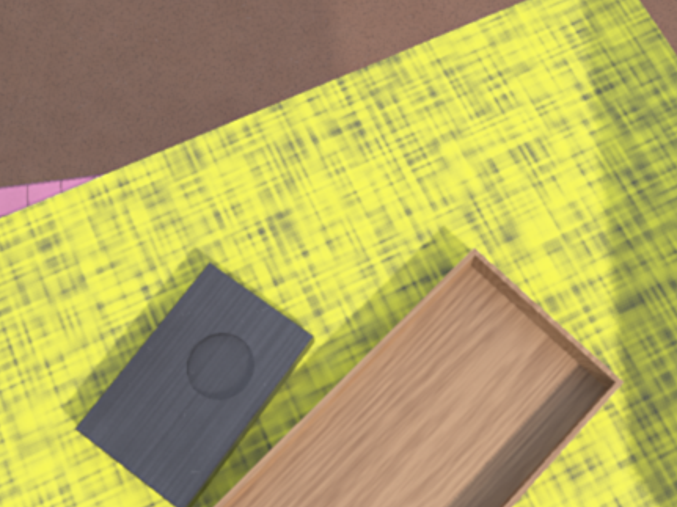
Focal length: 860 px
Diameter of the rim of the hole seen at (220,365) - 2.3 cm
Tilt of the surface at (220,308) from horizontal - 0°
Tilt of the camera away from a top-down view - 18°
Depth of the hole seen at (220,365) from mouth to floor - 0.4 cm
